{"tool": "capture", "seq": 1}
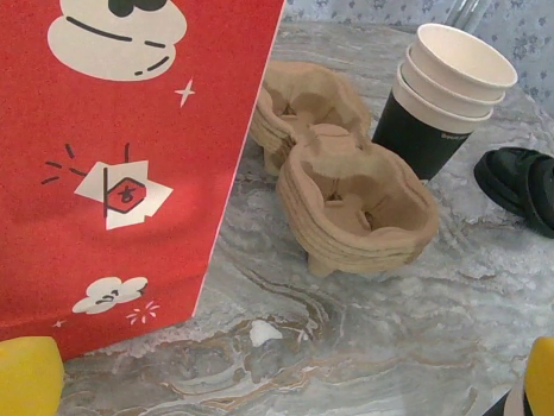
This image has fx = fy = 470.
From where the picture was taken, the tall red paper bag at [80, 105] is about 0.153 meters away.
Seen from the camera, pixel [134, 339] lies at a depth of 0.286 meters.
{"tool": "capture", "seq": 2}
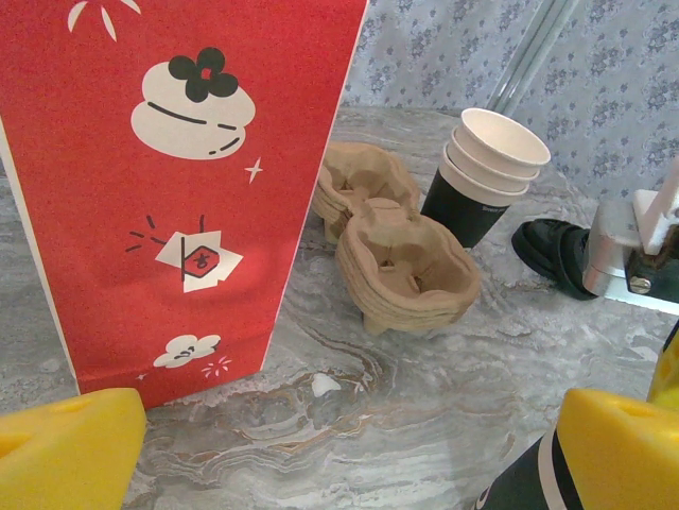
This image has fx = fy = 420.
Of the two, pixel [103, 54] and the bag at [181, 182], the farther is the bag at [181, 182].
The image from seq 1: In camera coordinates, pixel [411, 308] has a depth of 0.360 meters.
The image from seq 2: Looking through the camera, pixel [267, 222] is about 0.195 meters away.
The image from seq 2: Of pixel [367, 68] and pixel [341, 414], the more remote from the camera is pixel [367, 68].
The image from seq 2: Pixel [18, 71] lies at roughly 0.110 meters from the camera.
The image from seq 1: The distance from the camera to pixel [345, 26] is 0.693 meters.
